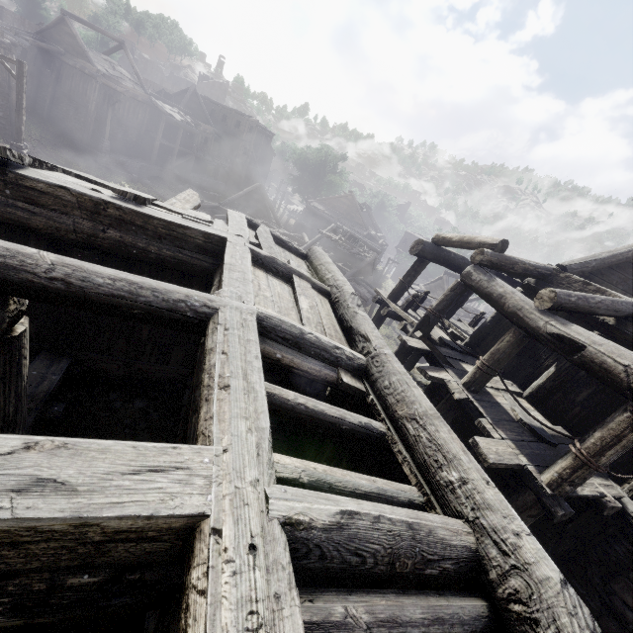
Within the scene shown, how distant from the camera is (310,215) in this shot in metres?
44.5

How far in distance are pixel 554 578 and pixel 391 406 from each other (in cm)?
182

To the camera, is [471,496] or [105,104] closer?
[471,496]

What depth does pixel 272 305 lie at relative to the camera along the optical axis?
429cm

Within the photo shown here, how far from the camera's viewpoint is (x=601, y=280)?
9203 millimetres

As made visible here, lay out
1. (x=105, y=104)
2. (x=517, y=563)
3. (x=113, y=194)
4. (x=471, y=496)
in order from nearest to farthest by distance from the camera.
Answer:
1. (x=517, y=563)
2. (x=471, y=496)
3. (x=113, y=194)
4. (x=105, y=104)

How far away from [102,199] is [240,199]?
28329 mm

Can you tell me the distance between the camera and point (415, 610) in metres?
1.87

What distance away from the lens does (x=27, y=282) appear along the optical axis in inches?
102

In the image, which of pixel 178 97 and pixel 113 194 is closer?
pixel 113 194

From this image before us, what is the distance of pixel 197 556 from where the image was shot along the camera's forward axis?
4.60 feet

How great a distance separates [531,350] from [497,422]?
3.09m

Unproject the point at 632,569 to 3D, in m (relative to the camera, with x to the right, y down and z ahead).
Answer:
(5.48, 4.39, 5.49)

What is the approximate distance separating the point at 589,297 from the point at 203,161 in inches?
1653

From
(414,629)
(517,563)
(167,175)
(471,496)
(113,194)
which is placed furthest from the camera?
(167,175)

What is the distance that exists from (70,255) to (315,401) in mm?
4502

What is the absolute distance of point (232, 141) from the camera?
4341 cm

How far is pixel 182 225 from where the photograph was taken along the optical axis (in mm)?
5012

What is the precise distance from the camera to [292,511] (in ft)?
5.58

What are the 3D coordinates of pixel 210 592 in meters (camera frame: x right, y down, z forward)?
(-0.42, 1.10, 1.26)

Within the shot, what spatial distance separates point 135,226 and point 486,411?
722cm

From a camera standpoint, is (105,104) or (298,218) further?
(298,218)

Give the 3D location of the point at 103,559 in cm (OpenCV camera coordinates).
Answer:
(-99, 112, 146)
